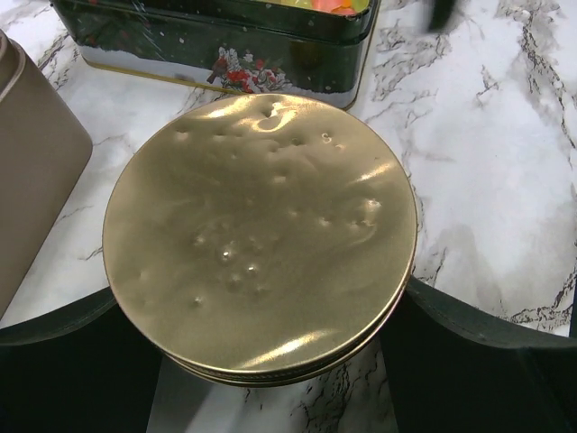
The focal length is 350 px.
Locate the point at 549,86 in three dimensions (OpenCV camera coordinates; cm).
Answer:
(15.0, -7.8, 20.3)

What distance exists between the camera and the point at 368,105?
0.197 m

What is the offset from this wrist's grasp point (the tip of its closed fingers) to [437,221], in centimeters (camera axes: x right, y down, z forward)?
(7.5, -1.8, 1.5)

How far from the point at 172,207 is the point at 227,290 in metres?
0.027

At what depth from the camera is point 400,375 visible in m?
0.116

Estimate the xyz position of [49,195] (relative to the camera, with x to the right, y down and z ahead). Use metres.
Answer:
(-0.110, -0.012, 0.159)

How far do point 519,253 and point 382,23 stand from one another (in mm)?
166

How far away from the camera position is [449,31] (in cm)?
22.5

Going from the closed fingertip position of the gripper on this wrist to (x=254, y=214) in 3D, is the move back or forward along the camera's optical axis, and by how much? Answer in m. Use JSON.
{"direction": "back", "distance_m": 0.059}

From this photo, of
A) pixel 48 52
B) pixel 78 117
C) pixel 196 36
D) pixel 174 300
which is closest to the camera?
pixel 174 300

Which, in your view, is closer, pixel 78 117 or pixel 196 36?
pixel 196 36

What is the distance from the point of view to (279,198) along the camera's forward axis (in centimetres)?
9.2

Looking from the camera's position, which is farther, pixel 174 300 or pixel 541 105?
pixel 541 105

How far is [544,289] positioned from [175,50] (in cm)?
20.9

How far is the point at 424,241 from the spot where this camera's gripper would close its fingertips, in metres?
0.068

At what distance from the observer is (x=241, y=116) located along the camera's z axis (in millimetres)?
105

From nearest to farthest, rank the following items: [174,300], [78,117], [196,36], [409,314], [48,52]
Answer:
[174,300] → [409,314] → [196,36] → [78,117] → [48,52]

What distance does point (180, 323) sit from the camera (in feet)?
0.261

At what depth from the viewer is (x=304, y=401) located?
0.130 meters

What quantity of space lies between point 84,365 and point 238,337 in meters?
0.036

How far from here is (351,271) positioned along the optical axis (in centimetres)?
8.4

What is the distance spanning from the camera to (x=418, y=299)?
3.87 inches

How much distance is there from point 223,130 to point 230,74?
101mm

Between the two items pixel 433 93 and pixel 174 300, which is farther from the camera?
pixel 433 93

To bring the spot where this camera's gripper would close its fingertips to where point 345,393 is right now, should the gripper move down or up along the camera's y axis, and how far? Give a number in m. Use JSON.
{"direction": "down", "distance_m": 0.046}

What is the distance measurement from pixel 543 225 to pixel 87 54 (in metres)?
0.259

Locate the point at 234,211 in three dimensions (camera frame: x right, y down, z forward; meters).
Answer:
(-0.014, -0.002, 0.091)
